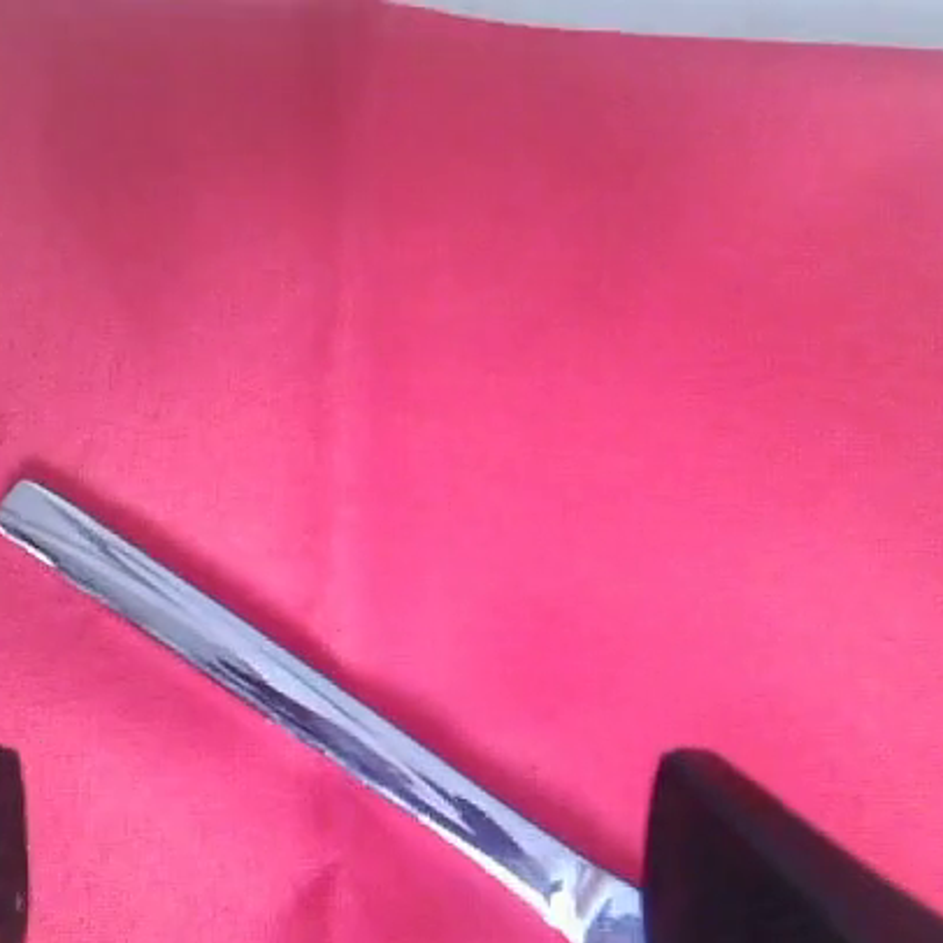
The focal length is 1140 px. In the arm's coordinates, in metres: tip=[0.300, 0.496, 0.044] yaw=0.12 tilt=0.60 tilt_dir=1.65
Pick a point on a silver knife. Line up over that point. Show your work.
Silver knife: at (577, 895)
Going straight down, the gripper lands at: (321, 823)
Offset right in the image ≈ 0.038 m
Offset up in the image ≈ -0.010 m
Image right, in the arm's axes = (cos(yaw), sin(yaw)) = (cos(0.12), sin(0.12)) = (0.993, 0.120)
Image up, in the arm's axes = (-sin(yaw), cos(yaw)) = (-0.120, 0.993)
Move = offset right × image right + offset up × image up = 0.038 × (0.993, 0.120) + (-0.010) × (-0.120, 0.993) = (0.039, -0.005) m
Target = tip + move = (0.300, 0.496) + (0.039, -0.005) = (0.339, 0.491) m
Length of the move = √(0.039² + (-0.005)²) = 0.039 m
Lined up already (within 0.02 m)? 0.039 ≥ 0.02, so no
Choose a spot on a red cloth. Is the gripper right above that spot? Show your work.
Red cloth: at (607, 384)
Going straight down, the gripper lands at: (321, 823)
Offset right in the image ≈ 0.047 m
Offset up in the image ≈ 0.073 m
Image right, in the arm's axes = (cos(yaw), sin(yaw)) = (cos(0.12), sin(0.12)) = (0.993, 0.120)
Image up, in the arm's axes = (-sin(yaw), cos(yaw)) = (-0.120, 0.993)
Move = offset right × image right + offset up × image up = 0.047 × (0.993, 0.120) + 0.073 × (-0.120, 0.993) = (0.038, 0.078) m
Target = tip + move = (0.300, 0.496) + (0.038, 0.078) = (0.338, 0.574) m
Length of the move = √(0.038² + 0.078²) = 0.087 m
Lined up (within 0.02 m)? 0.087 ≥ 0.02, so no
